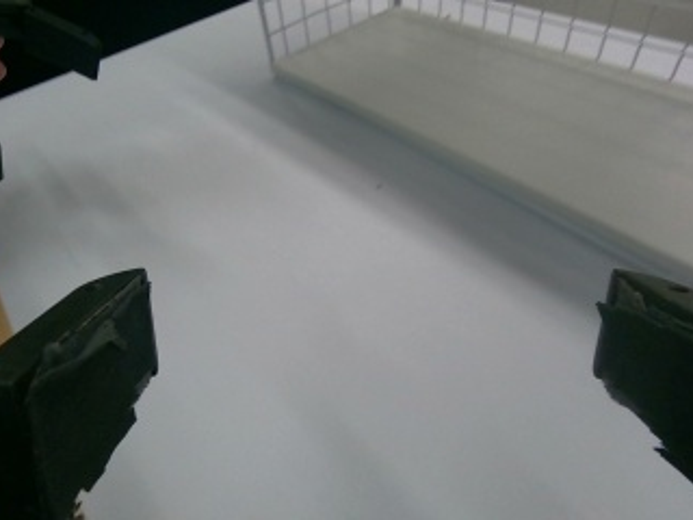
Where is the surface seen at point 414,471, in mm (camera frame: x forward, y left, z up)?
(183, -26, -82)

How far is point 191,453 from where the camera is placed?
0.640 feet

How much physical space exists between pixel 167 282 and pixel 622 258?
240 millimetres

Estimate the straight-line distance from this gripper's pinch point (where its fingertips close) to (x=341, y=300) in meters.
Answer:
0.13

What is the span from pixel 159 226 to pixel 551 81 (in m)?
0.29

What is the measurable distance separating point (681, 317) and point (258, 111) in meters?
0.35

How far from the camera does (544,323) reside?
222 mm

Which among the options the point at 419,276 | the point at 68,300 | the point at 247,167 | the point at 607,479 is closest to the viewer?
the point at 68,300

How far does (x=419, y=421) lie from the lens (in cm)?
19.6

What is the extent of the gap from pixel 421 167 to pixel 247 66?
22.1 cm

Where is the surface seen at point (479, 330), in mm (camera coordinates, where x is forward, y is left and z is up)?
(222, -62, -33)

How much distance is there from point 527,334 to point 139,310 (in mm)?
184

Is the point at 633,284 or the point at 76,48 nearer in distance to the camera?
the point at 633,284

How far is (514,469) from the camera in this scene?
18.1 cm

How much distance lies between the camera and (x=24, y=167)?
13.77 inches

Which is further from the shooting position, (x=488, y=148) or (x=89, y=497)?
(x=488, y=148)

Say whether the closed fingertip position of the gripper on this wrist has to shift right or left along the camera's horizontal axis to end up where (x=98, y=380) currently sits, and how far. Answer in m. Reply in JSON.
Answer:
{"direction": "left", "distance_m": 0.043}

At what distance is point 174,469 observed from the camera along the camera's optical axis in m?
0.19

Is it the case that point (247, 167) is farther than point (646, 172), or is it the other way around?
point (247, 167)

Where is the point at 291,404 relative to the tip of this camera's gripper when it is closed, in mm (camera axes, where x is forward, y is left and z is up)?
(94, 30, -57)

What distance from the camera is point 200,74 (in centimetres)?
42.9

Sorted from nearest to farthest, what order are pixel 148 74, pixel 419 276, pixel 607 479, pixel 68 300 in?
pixel 68 300 < pixel 607 479 < pixel 419 276 < pixel 148 74

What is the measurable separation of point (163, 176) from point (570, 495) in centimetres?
29.9

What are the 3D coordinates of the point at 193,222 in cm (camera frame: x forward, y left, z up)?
(29.2, 9.6, 2.4)

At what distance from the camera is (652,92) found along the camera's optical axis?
0.32 meters

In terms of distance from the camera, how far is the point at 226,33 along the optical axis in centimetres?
48.4

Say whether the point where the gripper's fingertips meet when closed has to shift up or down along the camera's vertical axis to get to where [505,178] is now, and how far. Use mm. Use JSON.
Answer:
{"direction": "up", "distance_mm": 53}
